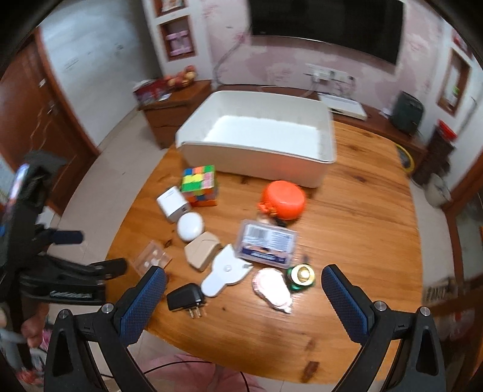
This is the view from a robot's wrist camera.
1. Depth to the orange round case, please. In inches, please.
11.2 inches
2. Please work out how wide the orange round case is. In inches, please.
2.8 inches
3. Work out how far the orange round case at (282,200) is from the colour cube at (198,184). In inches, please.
5.6 inches
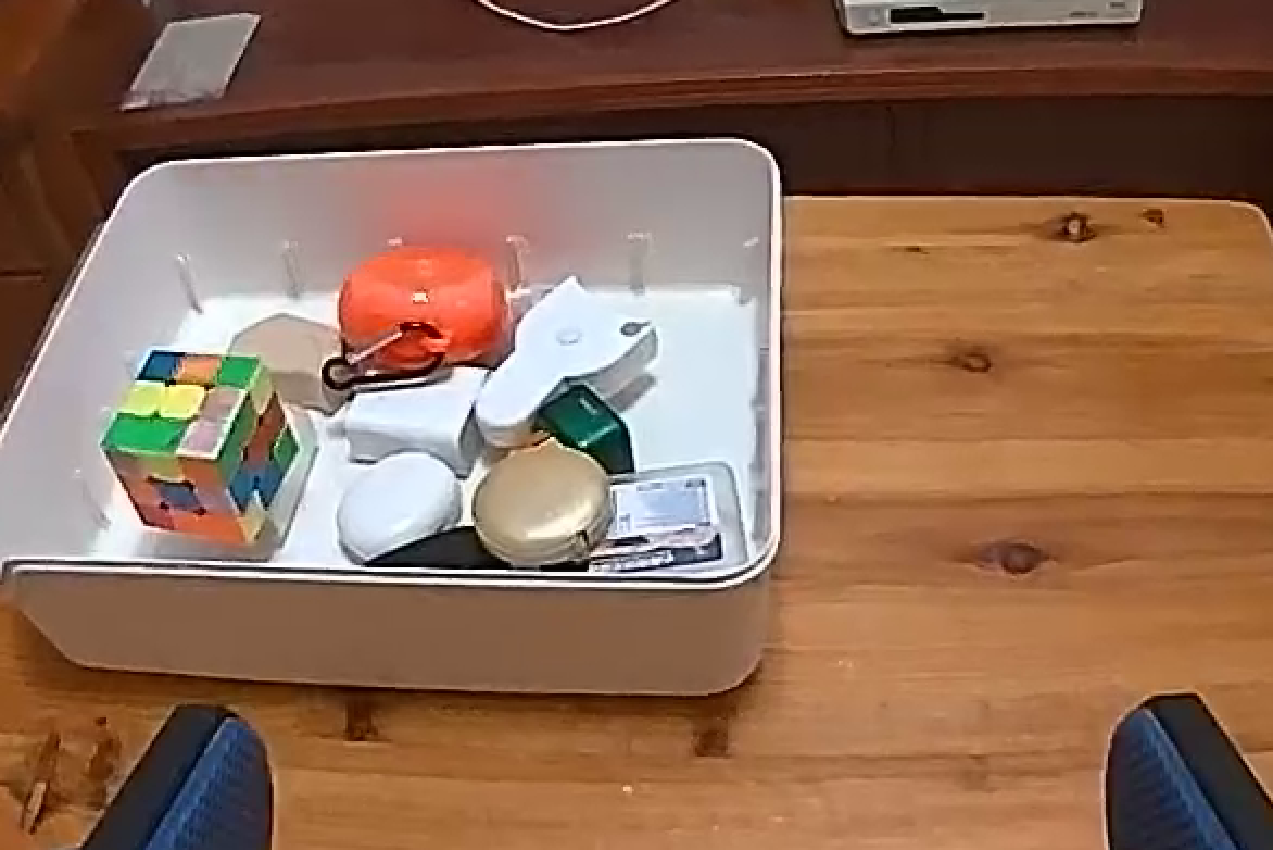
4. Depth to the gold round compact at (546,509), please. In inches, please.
19.4 inches
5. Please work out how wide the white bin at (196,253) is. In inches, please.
13.0 inches
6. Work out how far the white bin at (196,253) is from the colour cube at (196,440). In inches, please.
7.3 inches
